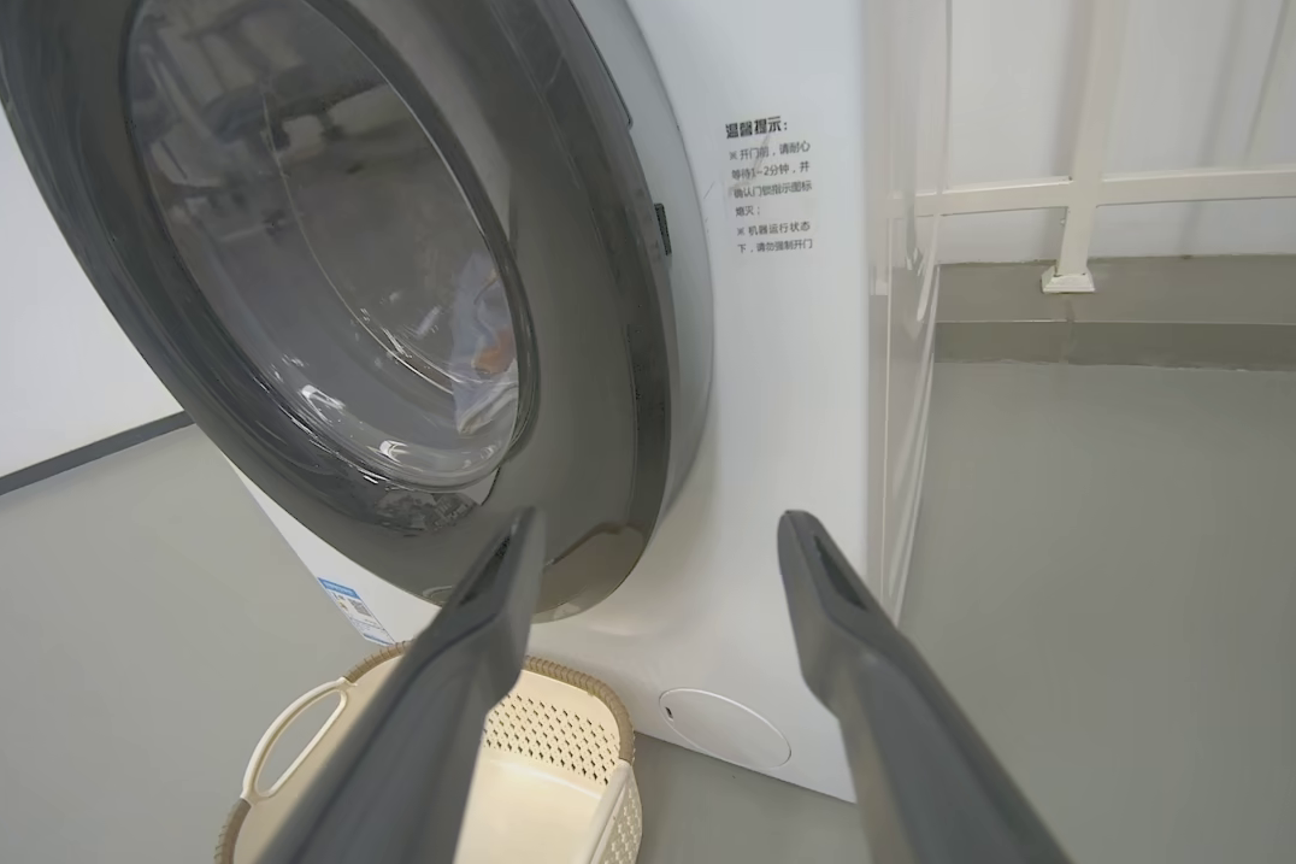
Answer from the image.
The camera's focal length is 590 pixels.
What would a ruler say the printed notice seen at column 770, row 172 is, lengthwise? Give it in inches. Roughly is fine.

~2 in

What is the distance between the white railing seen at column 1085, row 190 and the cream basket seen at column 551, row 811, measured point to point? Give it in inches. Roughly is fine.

~38 in

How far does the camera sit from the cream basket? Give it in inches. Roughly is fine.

~19 in

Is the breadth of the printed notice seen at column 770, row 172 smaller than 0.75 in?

no

